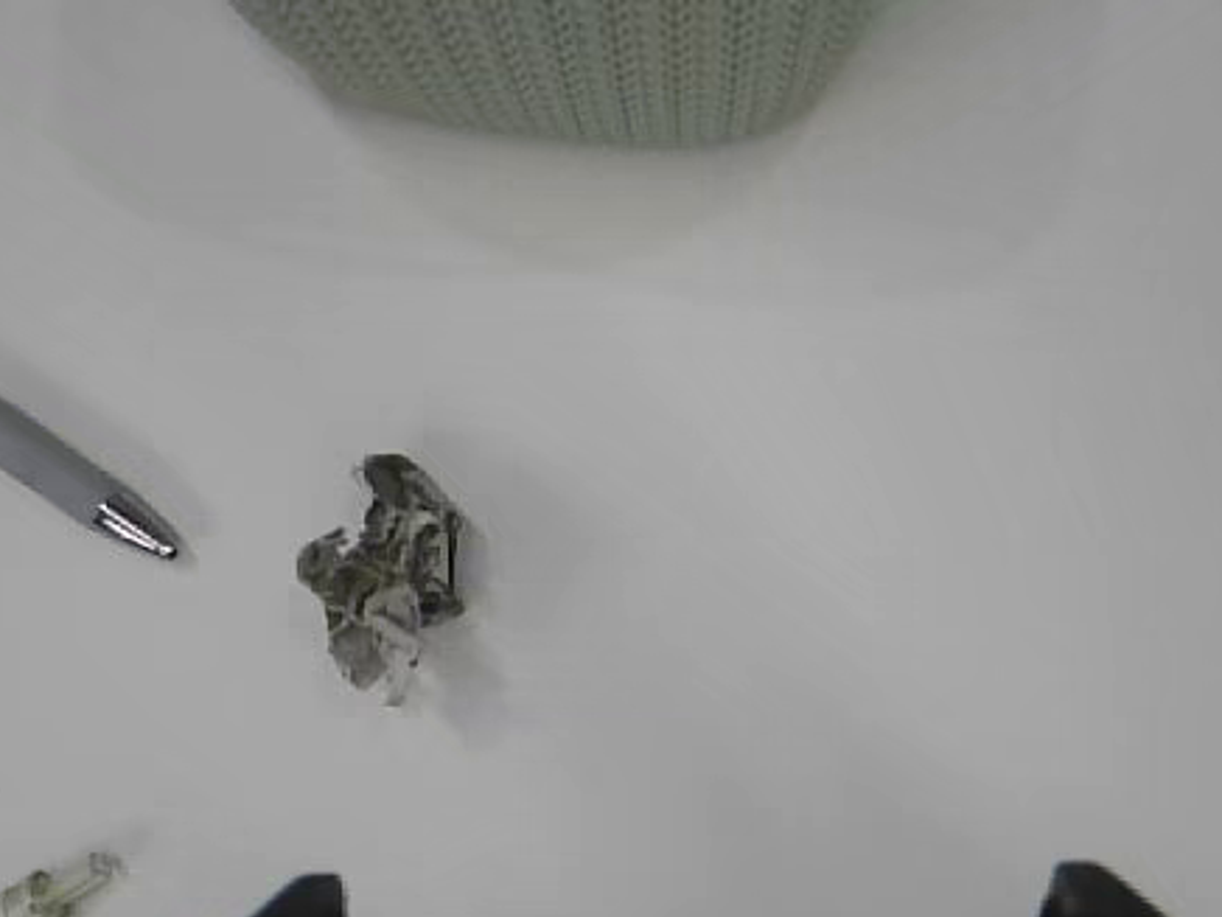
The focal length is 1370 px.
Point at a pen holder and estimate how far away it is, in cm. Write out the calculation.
Pixel: (615, 71)
Edge pixels: (312, 72), (833, 72)
Size in pixels = 833 - 312 = 521 px
Physical size ≈ 10.6 cm
Depth = focal length · physical size / size in pixels = 1370 · 10.6 / 521 = 27.9 cm
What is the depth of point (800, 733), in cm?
27.6
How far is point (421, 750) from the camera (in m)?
0.277
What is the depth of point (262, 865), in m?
0.273
